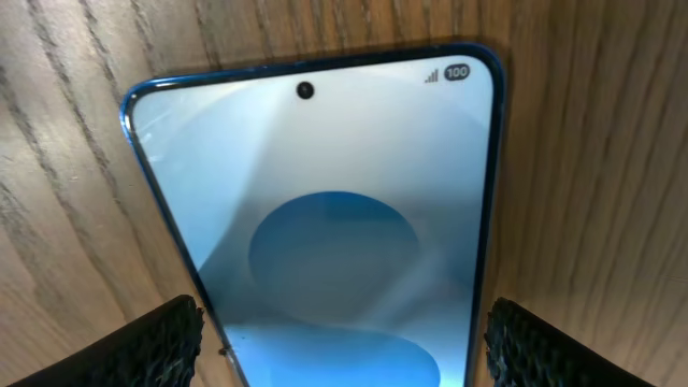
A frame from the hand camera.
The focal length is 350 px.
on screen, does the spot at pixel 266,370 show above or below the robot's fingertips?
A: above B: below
B
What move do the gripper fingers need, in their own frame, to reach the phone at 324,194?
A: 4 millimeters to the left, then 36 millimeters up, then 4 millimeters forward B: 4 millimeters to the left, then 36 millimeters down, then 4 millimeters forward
A
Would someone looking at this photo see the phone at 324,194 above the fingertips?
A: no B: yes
B
